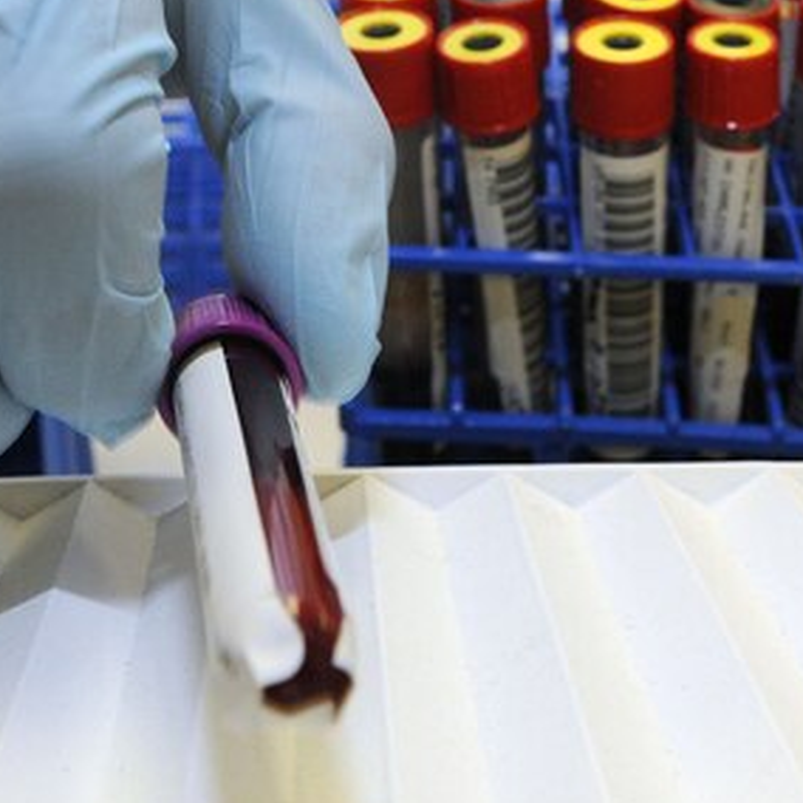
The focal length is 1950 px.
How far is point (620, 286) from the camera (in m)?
0.374
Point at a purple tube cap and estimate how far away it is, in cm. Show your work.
Position in the image: (224, 326)
Edges: (173, 349), (284, 335)
Size in the image = sqrt((284 - 173)^2 + (349 - 335)^2) = 112 px
Physical size ≈ 1.6 cm
Distance = focal length * physical size / size in the image = 1950 * 1.6 / 112 = 27.9 cm
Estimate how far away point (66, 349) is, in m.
0.273
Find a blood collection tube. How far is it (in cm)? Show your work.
Position in the image: (620, 204)
Edges: (620, 18), (620, 453)
Size in the image = 453 - 18 = 435 px
Physical size ≈ 8.1 cm
Distance = focal length * physical size / size in the image = 1950 * 8.1 / 435 = 36.3 cm
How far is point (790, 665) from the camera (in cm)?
26.4
